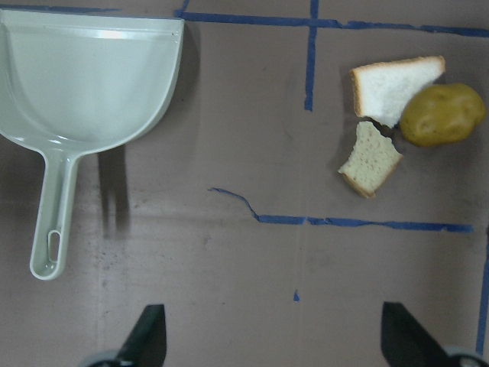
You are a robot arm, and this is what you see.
If the dustpan seen at (87,80) is to end up where the yellow-brown potato seen at (442,115) is now, must it go right or left in the camera view?
=> right
After a horizontal flip of the picture, would the yellow-brown potato seen at (442,115) sit further to the right or left than the dustpan seen at (87,80)?
=> left
